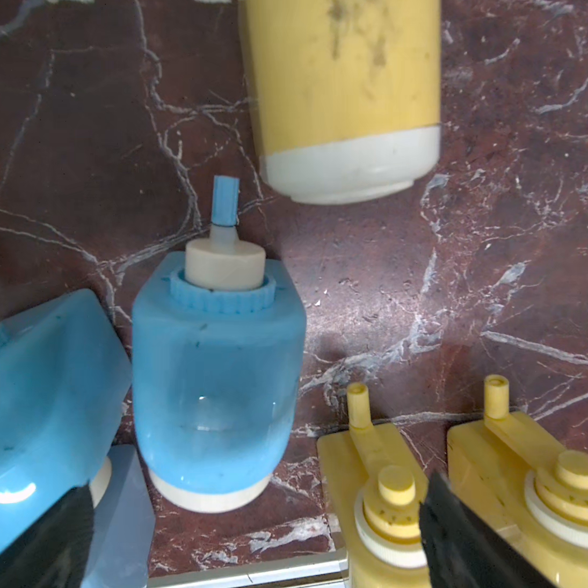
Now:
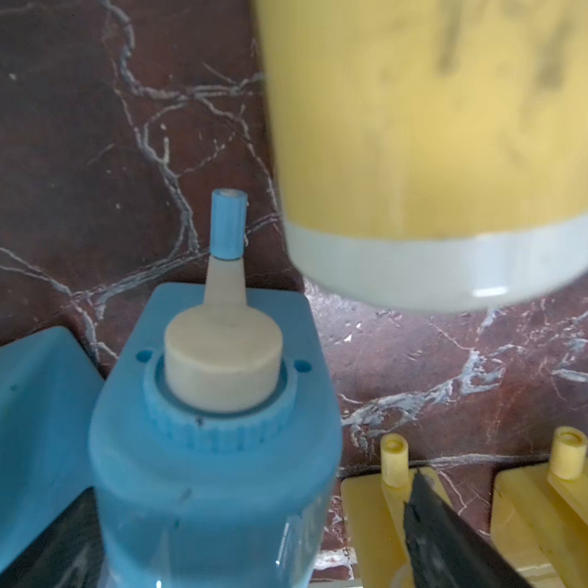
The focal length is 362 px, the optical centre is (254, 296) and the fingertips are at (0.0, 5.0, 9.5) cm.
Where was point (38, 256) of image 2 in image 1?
[75, 231]
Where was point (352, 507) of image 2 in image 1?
[326, 455]
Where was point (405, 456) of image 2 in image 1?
[366, 397]
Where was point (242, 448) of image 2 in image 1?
[239, 312]
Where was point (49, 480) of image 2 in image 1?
[80, 390]
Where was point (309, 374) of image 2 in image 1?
[284, 290]
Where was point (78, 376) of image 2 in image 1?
[100, 328]
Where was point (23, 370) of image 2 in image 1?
[63, 309]
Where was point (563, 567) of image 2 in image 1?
[497, 487]
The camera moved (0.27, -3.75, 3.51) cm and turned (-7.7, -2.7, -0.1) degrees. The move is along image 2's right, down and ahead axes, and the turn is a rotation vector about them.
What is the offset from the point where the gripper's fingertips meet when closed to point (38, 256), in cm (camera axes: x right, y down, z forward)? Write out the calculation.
Same point in image 1: (75, 231)
Lens distortion: small
With the camera's turn undone = (75, 231) rotated by (7.7, 2.7, 0.1) degrees = (90, 181)
Shift in y = 181 − 256 = -75 px
Pixels from centre = 181 − 296 = -115 px
Depth = (focal length × move down − pixels from centre × move ahead) / shift = (362 × (-3.75) − (-115) × 3.51) / (-75) = (-1357.5 − (-403.65)) / (-75) = -953.85 / (-75) = 12.7 cm
Right of the camera = (x − centre x) × depth / focal length = (38 − 254) × 12.7 / 362 = -7.6 cm
Down from the camera = (y − centre y) × depth / focal length = (256 − 296) × 12.7 / 362 = -1.4 cm
From the fingertips = (right, down, depth) − fingertips = (-7.6, -1.4, 12.7) − (0.0, 5.0, 9.5) = (-7.6, -6.4, 3.2) cm
Would closing now pinch that exact spot? no
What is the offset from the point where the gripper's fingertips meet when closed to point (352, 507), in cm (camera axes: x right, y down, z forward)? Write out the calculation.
Same point in image 1: (326, 455)
Lens distortion: small
With the camera's turn undone = (326, 455) rotated by (7.7, 2.7, 0.1) degrees = (340, 401)
Shift in y = 401 − 507 = -106 px
Pixels from centre = 401 − 296 = 105 px
Depth = (focal length × move down − pixels from centre × move ahead) / shift = (362 × (-3.75) − 105 × 3.51) / (-106) = (-1357.5 − 368.55) / (-106) = -1726.05 / (-106) = 16.3 cm
Right of the camera ≈ 4.4 cm
Down from the camera ≈ 8.9 cm
From the fingertips = (right, down, depth) − fingertips = (4.4, 8.9, 16.3) − (0.0, 5.0, 9.5) = (4.4, 3.9, 6.8) cm
Would closing now pinch that exact spot? no
